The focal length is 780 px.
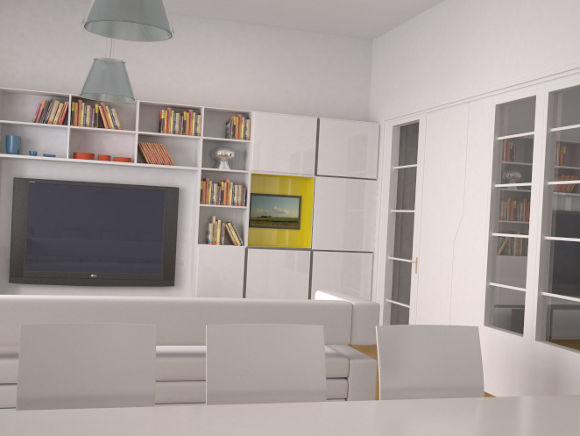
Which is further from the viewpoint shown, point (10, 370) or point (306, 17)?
point (306, 17)

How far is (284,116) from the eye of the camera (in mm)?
8545

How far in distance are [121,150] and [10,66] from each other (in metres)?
1.38

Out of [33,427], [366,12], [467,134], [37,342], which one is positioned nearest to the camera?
[33,427]

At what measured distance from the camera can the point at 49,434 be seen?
85.8 inches

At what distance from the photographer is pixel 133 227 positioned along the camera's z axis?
8353mm

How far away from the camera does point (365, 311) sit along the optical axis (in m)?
4.76

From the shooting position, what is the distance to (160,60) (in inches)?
338

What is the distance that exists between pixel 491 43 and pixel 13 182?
488 centimetres

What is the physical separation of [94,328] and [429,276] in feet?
16.3

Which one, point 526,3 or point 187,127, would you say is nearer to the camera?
point 526,3

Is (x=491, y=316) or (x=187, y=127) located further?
(x=187, y=127)

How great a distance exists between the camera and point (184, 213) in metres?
8.57

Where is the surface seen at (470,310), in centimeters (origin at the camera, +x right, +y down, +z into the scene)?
(155, 80, 662)

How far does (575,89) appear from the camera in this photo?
5409 millimetres

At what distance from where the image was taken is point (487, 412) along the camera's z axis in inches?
103

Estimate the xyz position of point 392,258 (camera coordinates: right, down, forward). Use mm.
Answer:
(1113, 439, 8407)

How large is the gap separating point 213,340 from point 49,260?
5593 mm

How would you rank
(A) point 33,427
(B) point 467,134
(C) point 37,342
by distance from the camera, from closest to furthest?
(A) point 33,427 < (C) point 37,342 < (B) point 467,134

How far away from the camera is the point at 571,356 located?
5.22 m

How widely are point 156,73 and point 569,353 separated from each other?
535 centimetres

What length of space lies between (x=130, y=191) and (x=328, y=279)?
235cm

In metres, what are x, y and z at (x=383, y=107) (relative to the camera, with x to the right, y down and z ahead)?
(1.06, -1.25, 8.79)
